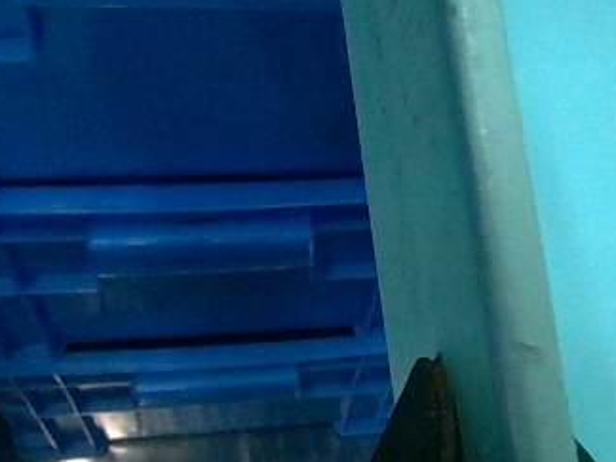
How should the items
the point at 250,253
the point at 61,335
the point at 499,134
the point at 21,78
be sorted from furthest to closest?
the point at 61,335 → the point at 250,253 → the point at 21,78 → the point at 499,134

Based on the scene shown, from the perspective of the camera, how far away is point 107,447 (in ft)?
2.033

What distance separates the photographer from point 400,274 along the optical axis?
0.390 ft

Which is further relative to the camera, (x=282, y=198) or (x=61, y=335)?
(x=61, y=335)

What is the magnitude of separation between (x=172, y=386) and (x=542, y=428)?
43.2cm

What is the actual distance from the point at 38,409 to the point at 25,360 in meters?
0.086

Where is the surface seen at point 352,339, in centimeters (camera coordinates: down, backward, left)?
(6.3, -45.0, -2.6)

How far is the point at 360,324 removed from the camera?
44.4 centimetres

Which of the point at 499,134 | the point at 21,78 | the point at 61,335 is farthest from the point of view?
the point at 61,335

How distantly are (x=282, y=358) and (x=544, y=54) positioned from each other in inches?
13.05

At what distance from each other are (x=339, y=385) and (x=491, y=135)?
451 millimetres

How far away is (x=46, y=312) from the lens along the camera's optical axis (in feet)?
1.375

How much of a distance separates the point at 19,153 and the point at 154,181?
0.054 m

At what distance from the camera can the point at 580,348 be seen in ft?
0.496

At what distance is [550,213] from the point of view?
0.156 metres

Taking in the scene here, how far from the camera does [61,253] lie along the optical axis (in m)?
0.369

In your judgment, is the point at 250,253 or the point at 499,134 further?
the point at 250,253

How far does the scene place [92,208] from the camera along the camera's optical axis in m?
0.340

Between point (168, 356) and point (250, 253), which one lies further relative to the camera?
point (168, 356)

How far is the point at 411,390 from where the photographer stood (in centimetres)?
8.8

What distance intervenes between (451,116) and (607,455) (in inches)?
4.32

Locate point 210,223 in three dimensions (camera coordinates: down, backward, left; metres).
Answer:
(-0.003, -0.349, 0.043)

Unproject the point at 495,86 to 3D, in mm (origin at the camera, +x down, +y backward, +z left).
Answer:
(-12, -60, -15)
